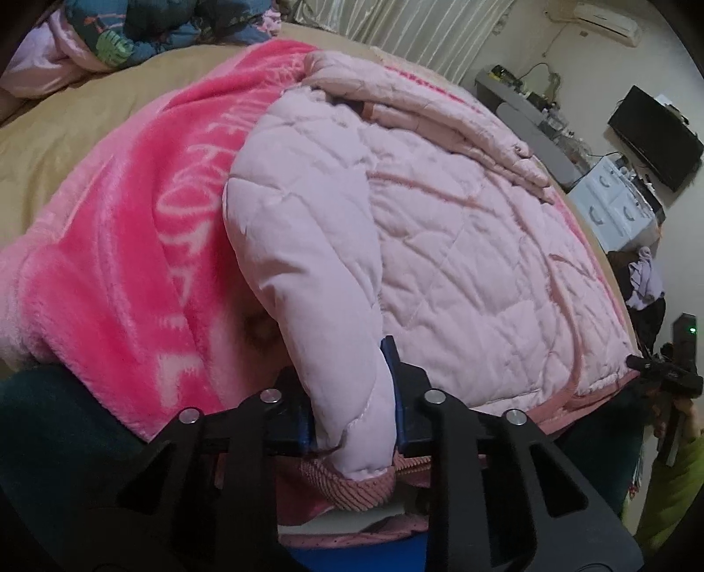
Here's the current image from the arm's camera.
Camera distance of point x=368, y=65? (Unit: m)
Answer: 0.334 m from the camera.
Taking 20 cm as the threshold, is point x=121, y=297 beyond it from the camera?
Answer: No.
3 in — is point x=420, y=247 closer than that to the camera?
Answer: No.
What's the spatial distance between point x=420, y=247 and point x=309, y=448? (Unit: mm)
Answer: Around 127 mm.
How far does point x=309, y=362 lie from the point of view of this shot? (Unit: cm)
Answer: Its depth is about 7.7 cm.
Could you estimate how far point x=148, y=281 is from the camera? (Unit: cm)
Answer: Close to 10.6 cm.
